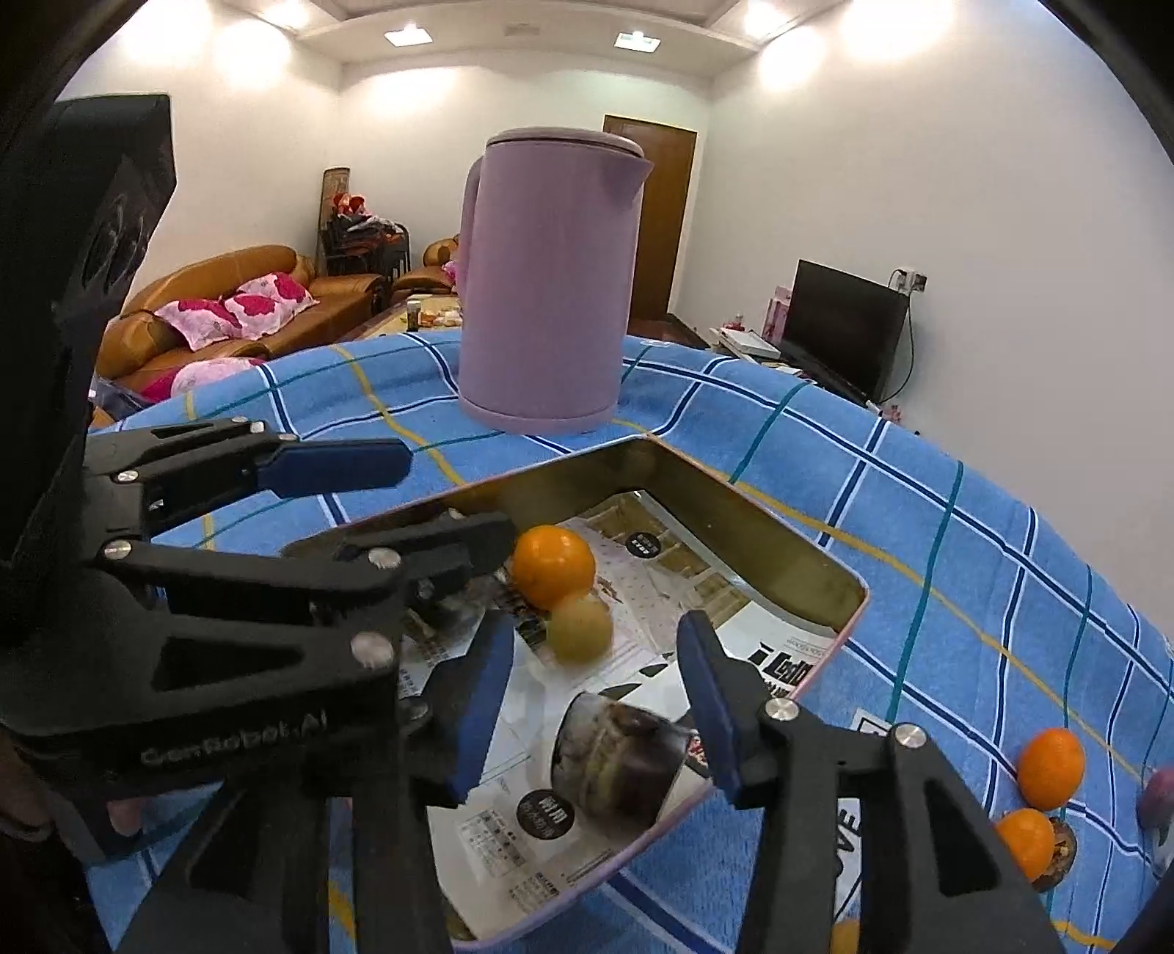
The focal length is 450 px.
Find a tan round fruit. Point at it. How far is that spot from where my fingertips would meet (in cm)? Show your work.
Where the fingertips would meet: at (595, 630), depth ≈ 12.9 cm
Tan round fruit: at (580, 628), depth ≈ 16.6 cm
Forward = object depth - fingertip depth = 16.6 - 12.9 = 3.7 cm
Right of the fingertips ≈ -0.5 cm
Down from the fingertips ≈ 1.0 cm
Straight-line distance = sqrt(forward^2 + right^2 + down^2) = sqrt(3.7^2 + (-0.5)^2 + 1.0^2) = 3.9 cm
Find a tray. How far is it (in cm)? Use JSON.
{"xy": [771, 544], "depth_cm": 20.2}
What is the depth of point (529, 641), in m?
0.179
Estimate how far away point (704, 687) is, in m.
0.089
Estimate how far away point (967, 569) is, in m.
0.223
